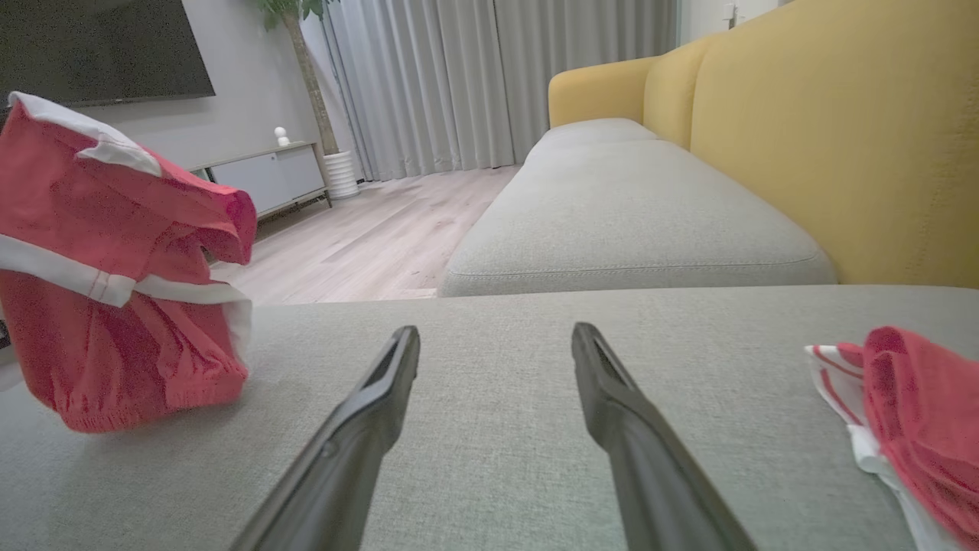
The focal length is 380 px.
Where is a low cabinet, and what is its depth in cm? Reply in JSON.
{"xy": [268, 176], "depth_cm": 235.2}
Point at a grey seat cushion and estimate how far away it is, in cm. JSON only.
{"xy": [627, 223], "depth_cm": 57.5}
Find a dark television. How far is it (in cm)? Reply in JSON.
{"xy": [100, 46], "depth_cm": 168.9}
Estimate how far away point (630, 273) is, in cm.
50.9
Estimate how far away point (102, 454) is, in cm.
25.5
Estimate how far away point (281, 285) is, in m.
1.596
